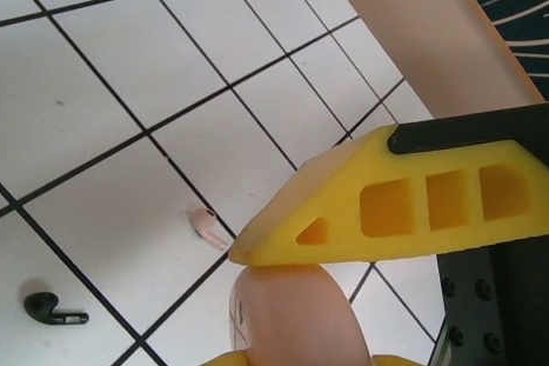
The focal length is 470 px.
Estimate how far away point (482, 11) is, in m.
0.600
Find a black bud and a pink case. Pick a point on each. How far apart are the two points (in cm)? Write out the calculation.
Black bud: at (46, 306), depth ≈ 23.0 cm
Pink case: at (299, 325), depth ≈ 7.8 cm
Offset in the image plane ≈ 13.1 cm
Depth offset = 23.0 − 7.8 = 15.2 cm
Straight-line distance = √(offset in the image plane² + depth offset²) = √(13.1² + 15.2²) = 20.1 cm
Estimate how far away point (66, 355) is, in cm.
23.6
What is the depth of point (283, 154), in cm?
40.6
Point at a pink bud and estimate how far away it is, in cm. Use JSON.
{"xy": [206, 225], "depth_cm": 31.6}
